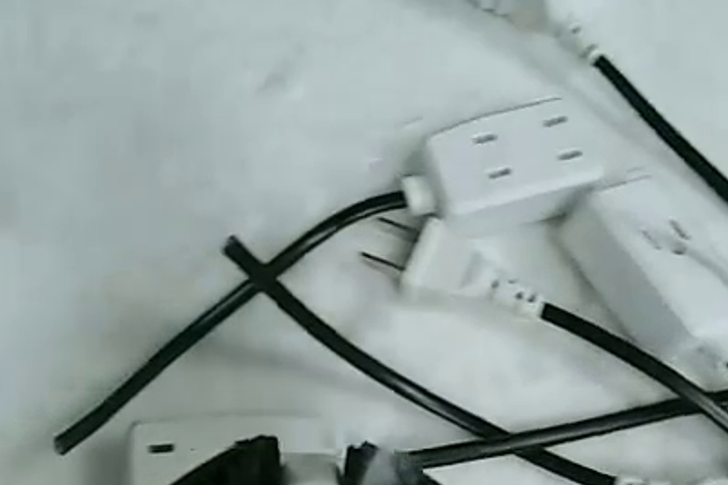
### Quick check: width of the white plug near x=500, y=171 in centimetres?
About 3 cm, judging by the image.

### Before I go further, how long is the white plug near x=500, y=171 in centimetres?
That's around 6 cm.

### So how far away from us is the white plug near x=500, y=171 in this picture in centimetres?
The camera is 23 cm from the white plug near x=500, y=171.

